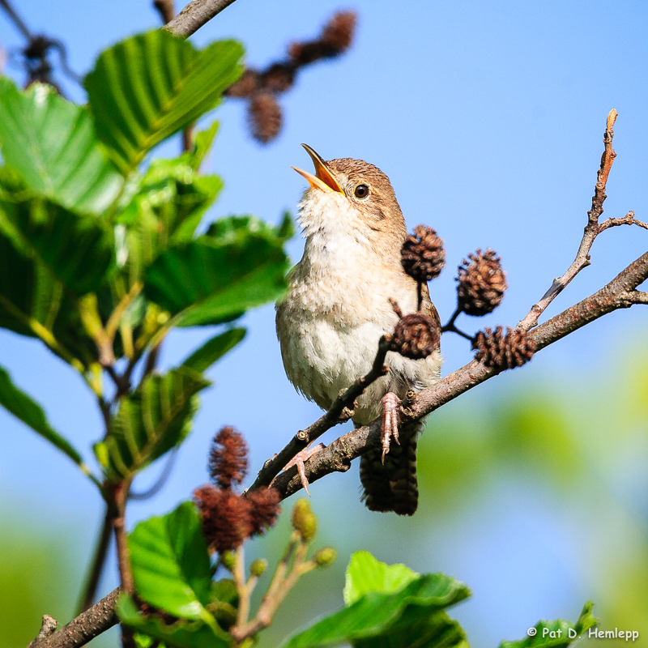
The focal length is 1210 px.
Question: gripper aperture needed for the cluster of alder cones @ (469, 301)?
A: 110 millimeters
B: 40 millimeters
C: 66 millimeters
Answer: B: 40 millimeters

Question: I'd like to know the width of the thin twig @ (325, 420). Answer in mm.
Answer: 5 millimeters

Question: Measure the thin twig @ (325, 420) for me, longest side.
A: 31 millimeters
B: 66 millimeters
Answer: B: 66 millimeters

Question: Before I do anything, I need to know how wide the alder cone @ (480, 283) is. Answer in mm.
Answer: 15 millimeters

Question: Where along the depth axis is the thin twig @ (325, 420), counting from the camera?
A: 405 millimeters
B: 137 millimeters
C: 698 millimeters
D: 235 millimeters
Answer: A: 405 millimeters

